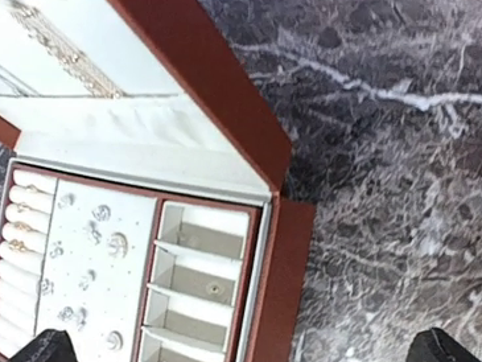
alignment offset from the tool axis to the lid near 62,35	left 74 millimeters, then up 47 millimeters
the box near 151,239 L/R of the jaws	left
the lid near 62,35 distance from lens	175 millimeters
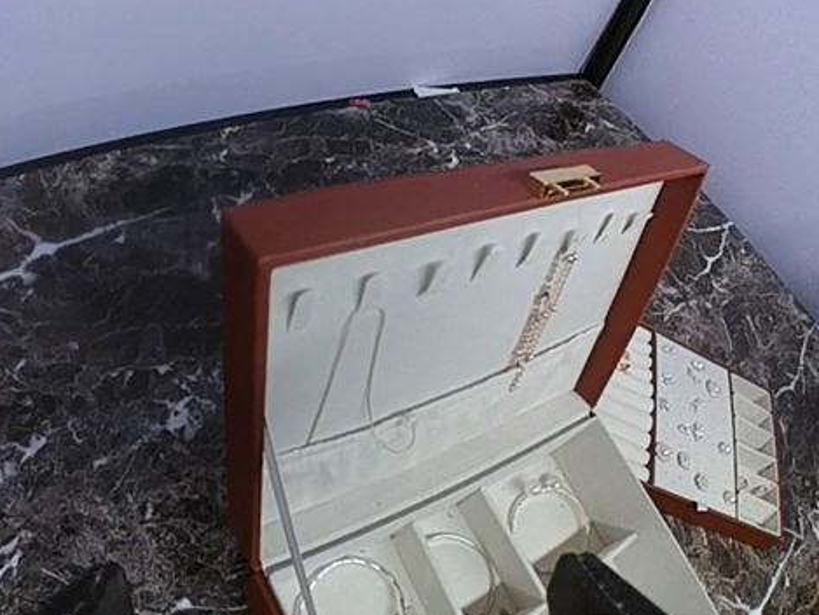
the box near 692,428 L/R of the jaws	right
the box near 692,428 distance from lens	401 millimeters
